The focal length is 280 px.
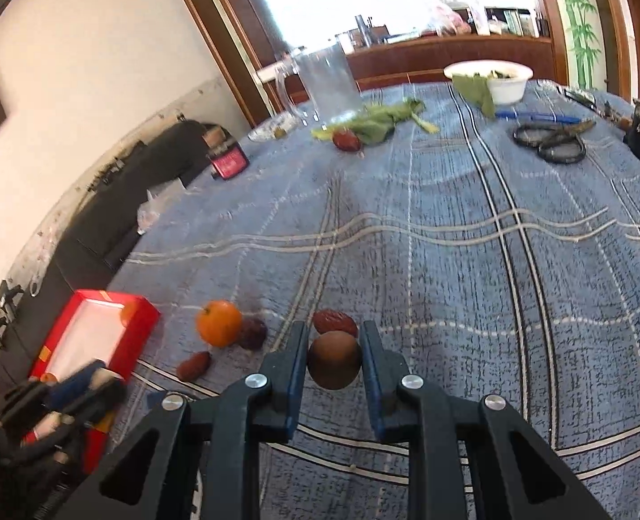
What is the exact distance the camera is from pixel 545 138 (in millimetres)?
215

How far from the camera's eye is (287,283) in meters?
0.216

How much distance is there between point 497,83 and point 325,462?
17.85 inches

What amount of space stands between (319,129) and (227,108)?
55.28 inches

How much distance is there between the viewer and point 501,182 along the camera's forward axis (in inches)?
7.16

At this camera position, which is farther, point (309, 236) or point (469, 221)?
point (309, 236)

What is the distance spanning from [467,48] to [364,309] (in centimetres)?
86.7

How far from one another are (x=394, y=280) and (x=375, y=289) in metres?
0.016

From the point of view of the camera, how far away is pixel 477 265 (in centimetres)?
15.9

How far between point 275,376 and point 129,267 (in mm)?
413

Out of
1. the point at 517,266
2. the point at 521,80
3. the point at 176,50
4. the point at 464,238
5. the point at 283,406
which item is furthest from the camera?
the point at 176,50

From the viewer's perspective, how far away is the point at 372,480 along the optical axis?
97mm

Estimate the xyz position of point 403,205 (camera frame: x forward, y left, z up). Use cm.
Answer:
(22.0, -7.0, 4.6)

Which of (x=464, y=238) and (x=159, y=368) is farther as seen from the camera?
(x=159, y=368)

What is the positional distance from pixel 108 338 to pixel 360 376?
314 millimetres

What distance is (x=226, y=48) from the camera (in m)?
1.096

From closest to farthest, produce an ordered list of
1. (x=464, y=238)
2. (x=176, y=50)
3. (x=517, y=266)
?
(x=517, y=266), (x=464, y=238), (x=176, y=50)

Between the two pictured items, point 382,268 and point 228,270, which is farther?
point 228,270

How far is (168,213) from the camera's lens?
44.4 centimetres

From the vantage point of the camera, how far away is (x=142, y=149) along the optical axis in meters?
1.055

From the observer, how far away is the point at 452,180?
0.731 ft

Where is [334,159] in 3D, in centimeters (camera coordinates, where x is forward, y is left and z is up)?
(33.1, -1.7, 12.7)

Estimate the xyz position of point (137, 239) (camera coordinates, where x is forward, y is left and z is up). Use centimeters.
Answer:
(98.0, 77.4, 8.9)
